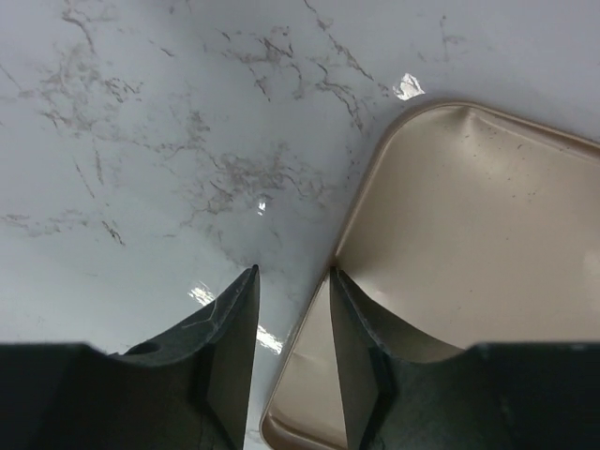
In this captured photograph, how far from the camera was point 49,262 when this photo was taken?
6.59 inches

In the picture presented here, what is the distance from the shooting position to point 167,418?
0.177 ft

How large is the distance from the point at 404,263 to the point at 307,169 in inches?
2.11

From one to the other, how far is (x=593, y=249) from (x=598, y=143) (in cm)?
4.1

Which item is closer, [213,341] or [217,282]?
[213,341]

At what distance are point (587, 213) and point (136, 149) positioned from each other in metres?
0.167

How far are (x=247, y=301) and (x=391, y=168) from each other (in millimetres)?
67

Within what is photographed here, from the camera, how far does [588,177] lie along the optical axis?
0.124m

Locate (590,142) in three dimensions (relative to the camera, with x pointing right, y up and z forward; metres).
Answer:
(0.096, 0.027, 0.120)

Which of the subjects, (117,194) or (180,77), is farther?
(117,194)

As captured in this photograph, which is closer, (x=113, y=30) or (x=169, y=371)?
(x=169, y=371)

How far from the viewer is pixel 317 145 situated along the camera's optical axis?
0.131 m

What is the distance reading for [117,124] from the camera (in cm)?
13.6

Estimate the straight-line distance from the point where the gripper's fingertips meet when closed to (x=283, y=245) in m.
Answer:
0.014

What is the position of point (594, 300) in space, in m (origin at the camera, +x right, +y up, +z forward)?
(0.116, -0.029, 0.142)

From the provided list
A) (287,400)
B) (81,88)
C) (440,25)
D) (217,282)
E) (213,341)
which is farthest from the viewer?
(287,400)

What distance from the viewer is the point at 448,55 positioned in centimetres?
11.4

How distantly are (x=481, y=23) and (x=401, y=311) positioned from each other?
10.8cm

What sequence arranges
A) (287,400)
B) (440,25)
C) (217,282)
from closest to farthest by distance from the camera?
1. (440,25)
2. (217,282)
3. (287,400)

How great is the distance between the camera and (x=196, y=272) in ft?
0.524

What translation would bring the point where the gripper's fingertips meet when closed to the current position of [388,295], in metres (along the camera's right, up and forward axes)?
(0.039, -0.008, 0.003)

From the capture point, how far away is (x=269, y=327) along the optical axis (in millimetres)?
168

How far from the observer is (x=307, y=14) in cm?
11.4

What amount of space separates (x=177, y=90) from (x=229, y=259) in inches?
2.70

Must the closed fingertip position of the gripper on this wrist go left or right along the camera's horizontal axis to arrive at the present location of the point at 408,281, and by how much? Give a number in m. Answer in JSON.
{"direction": "right", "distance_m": 0.046}

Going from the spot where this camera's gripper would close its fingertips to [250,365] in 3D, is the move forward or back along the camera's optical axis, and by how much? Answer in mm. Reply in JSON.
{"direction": "back", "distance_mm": 31}

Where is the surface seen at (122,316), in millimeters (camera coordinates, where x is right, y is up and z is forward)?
(-85, -44, 176)
